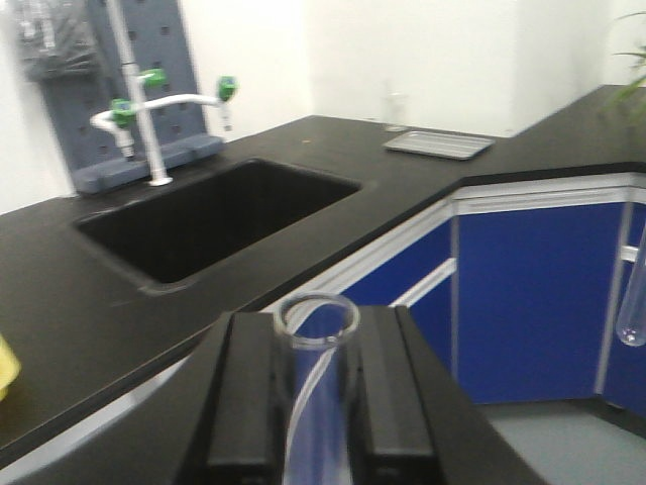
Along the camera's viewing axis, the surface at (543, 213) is 112.2 cm out.
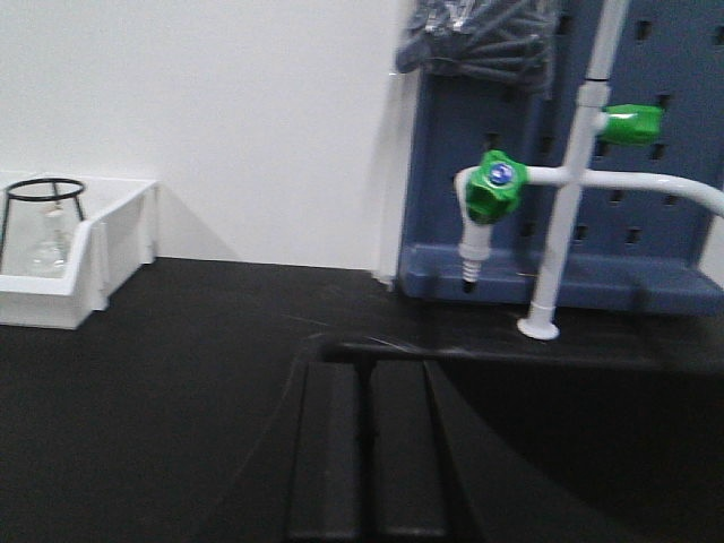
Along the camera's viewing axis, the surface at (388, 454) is 9.3 cm out.
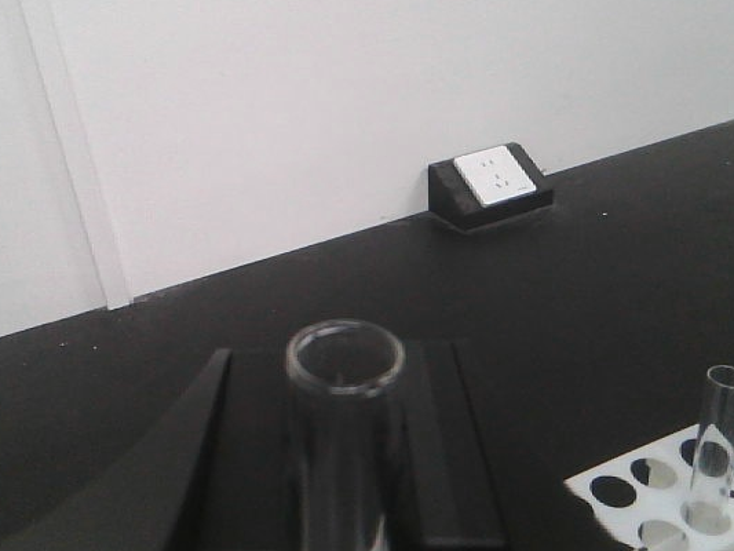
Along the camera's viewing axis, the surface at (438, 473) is 8.6 cm out.
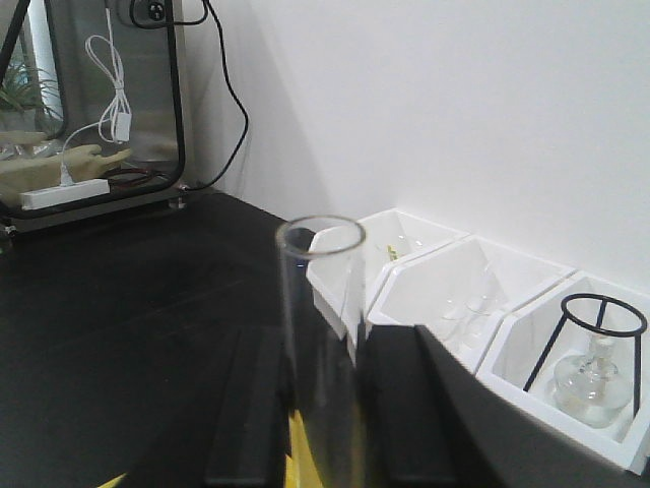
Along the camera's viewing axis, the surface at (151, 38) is 103.0 cm out.
